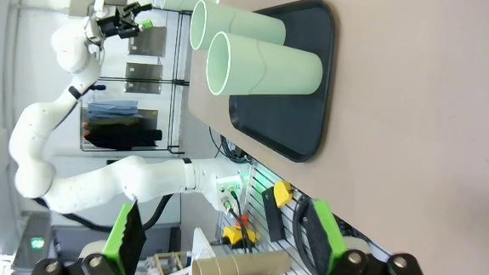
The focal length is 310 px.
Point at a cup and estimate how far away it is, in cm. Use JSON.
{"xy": [244, 65], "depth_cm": 38.5}
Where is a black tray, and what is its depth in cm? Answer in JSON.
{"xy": [286, 123], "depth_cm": 53.5}
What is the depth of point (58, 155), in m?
3.988
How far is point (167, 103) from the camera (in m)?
4.370
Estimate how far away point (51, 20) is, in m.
3.643
